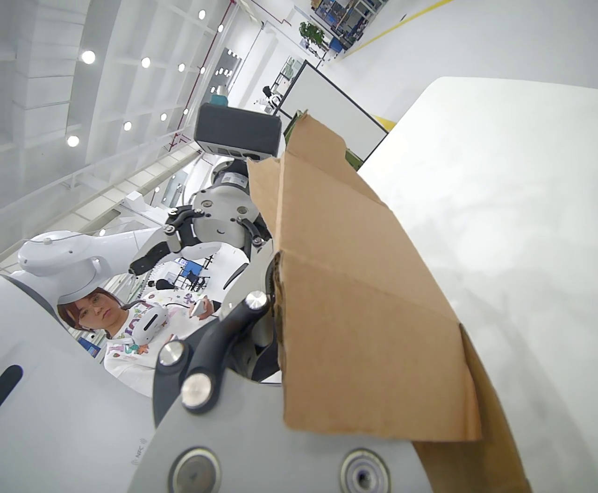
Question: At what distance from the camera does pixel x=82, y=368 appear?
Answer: The depth is 0.33 metres.

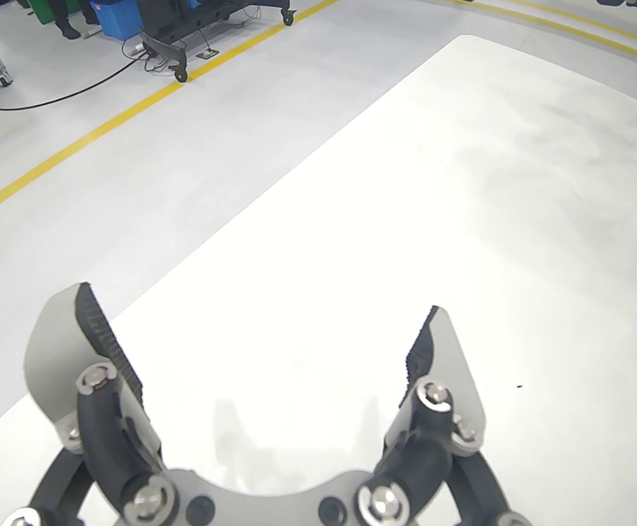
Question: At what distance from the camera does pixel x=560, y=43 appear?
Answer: The depth is 2.25 metres.

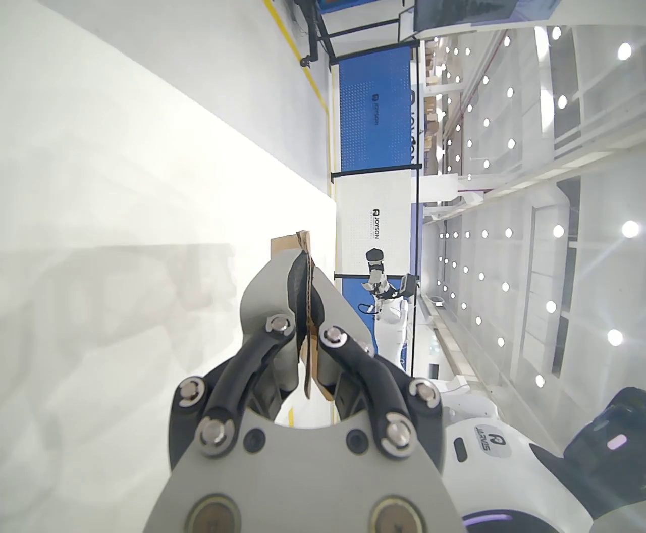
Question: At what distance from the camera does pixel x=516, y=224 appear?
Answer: The depth is 4.58 metres.

